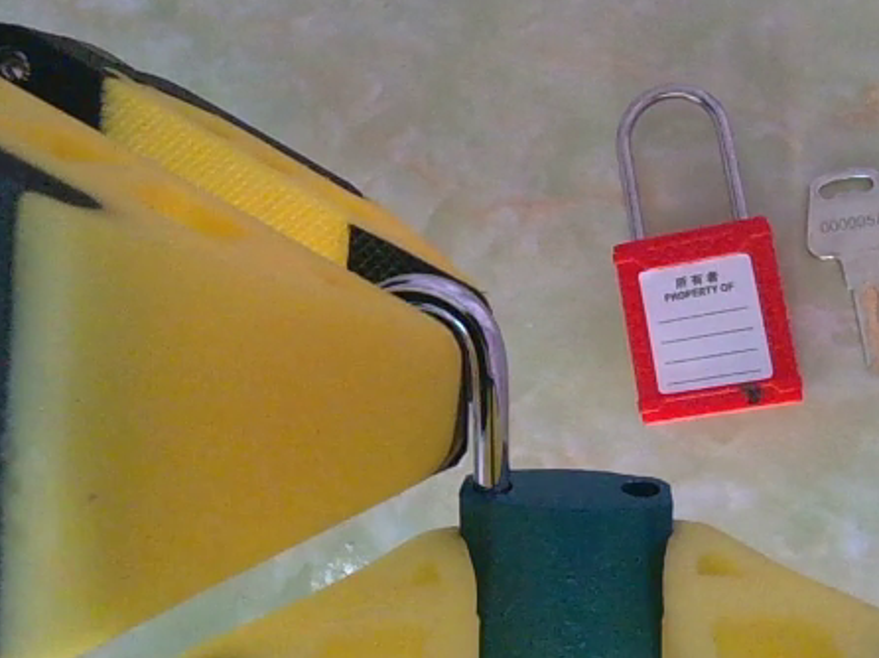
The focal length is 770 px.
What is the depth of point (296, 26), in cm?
24.8
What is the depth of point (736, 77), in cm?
21.0
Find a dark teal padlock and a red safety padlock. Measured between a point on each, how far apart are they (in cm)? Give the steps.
Dark teal padlock: at (568, 542), depth ~ 8.4 cm
Red safety padlock: at (702, 300), depth ~ 18.5 cm
Offset across the image ~ 4.1 cm
Depth offset = 18.5 - 8.4 = 10.1 cm
Distance = sqrt(offset across the image**2 + depth offset**2) = sqrt(4.1**2 + 10.1**2) = 10.9 cm
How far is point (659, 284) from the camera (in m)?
0.188
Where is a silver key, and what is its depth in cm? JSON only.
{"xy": [856, 223], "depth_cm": 19.6}
